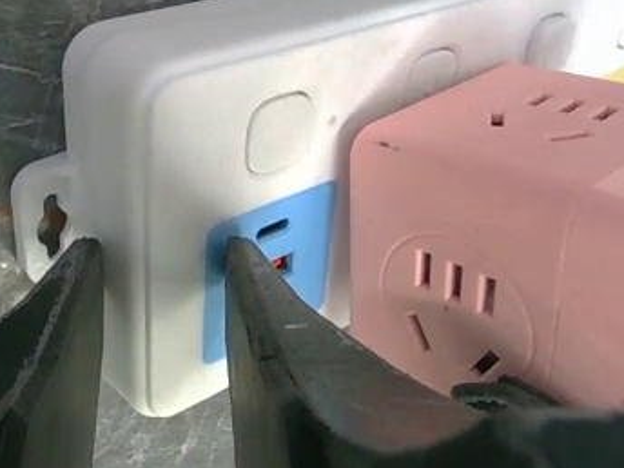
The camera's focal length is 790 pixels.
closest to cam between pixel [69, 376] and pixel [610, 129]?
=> pixel [69, 376]
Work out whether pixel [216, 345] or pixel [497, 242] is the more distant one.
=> pixel [216, 345]
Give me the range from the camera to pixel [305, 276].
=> 16.6 cm
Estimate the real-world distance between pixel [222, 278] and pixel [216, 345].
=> 1.6 cm
